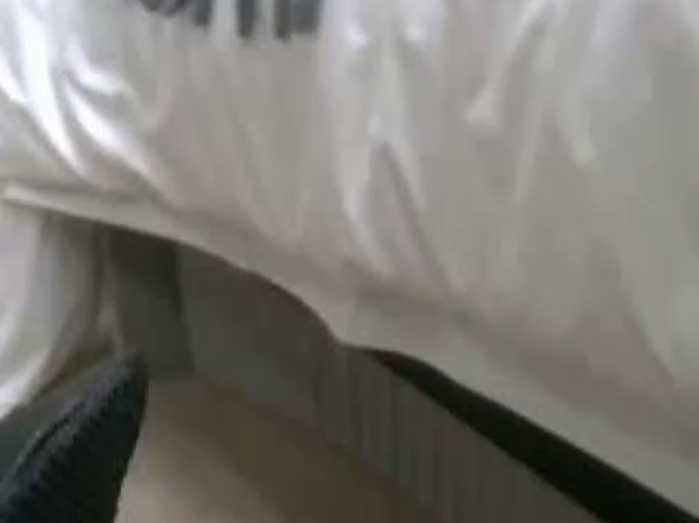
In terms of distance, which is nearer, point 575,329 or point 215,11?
point 575,329

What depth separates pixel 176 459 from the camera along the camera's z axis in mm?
900

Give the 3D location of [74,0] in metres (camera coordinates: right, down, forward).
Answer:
(-0.277, -0.197, 0.835)

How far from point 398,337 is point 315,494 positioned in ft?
1.13

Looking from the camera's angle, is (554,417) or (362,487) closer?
(554,417)

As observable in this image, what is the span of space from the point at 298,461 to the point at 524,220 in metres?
0.53

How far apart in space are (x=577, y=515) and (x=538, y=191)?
0.23 meters

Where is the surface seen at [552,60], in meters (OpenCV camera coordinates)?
(0.109, -0.080, 0.408)

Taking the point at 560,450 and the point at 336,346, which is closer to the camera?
the point at 560,450

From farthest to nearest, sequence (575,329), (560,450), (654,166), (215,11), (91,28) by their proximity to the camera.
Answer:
(91,28), (215,11), (560,450), (575,329), (654,166)

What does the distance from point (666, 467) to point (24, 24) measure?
742mm

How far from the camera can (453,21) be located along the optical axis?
464 millimetres

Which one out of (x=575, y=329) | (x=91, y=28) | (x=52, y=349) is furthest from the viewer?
(x=52, y=349)

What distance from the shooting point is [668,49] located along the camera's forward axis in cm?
35.5

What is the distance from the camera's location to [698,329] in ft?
1.17

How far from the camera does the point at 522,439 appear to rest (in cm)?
55.2

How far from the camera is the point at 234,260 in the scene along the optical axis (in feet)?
2.54

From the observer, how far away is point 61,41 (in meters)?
0.85

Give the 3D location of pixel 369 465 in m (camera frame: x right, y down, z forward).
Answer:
(0.026, 0.180, 0.891)

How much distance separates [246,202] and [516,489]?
29.6 cm

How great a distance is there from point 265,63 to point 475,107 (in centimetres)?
21.2

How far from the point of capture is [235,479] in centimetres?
87.4

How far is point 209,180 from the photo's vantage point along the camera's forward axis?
72.4 cm
